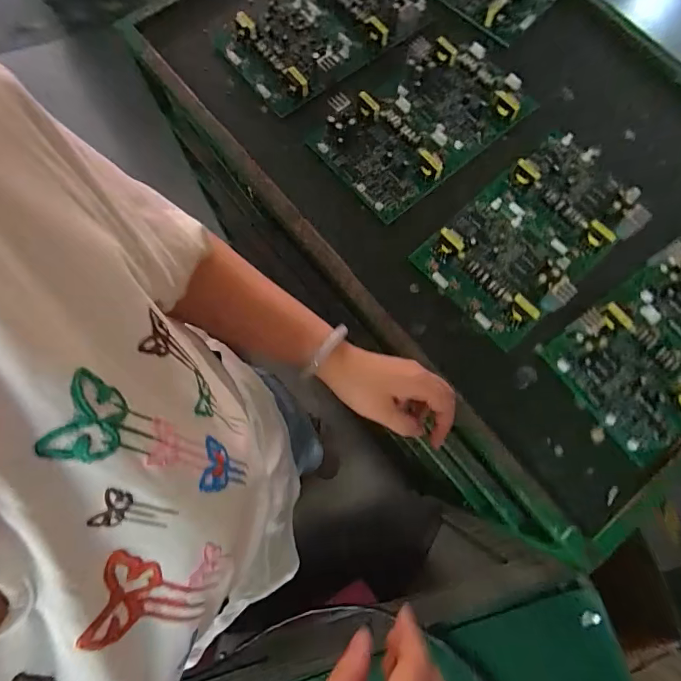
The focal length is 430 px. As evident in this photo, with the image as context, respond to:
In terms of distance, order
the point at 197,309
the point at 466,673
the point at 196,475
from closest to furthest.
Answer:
the point at 196,475, the point at 197,309, the point at 466,673

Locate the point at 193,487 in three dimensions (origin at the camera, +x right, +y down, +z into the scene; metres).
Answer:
(-0.076, 0.077, 0.226)

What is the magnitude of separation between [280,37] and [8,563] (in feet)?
2.063

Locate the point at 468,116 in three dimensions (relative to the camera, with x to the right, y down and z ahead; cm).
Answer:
(16.1, -28.1, 54.5)

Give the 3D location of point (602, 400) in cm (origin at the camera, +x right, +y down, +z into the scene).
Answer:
(27.7, 6.3, 45.8)

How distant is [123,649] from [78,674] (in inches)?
0.77

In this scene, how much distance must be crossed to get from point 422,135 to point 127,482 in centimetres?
50.7

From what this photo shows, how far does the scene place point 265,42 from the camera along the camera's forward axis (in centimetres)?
55.4

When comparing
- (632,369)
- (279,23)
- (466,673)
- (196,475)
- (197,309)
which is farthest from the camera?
(279,23)

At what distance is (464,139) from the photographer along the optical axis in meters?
0.537

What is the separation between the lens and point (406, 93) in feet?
1.809

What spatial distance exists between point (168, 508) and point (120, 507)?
0.94 inches

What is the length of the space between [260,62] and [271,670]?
2.610 ft

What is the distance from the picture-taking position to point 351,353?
388 millimetres

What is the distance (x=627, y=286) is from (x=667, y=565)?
1117mm

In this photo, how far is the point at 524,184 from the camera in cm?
51.7

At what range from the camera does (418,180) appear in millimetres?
516

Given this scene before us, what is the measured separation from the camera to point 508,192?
51.7 centimetres

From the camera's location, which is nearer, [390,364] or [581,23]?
[390,364]

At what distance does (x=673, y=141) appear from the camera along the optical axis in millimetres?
547

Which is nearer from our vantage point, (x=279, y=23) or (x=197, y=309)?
(x=197, y=309)

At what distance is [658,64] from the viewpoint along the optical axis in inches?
21.90

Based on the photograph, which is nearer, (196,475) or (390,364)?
(196,475)
